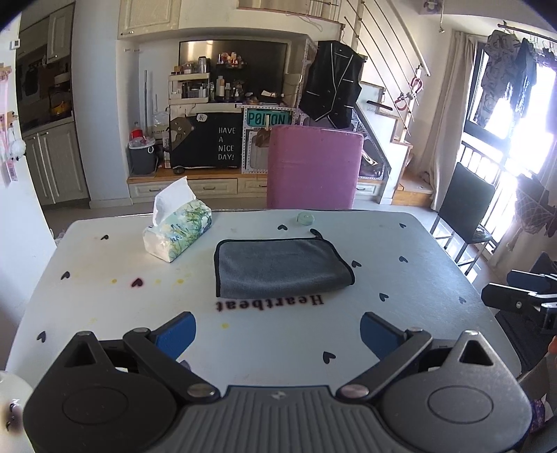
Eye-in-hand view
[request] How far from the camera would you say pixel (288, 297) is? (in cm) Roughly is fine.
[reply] 52
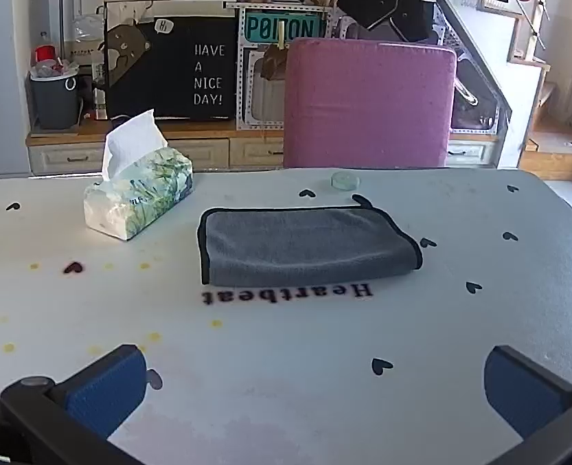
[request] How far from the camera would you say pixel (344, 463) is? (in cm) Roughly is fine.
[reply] 44
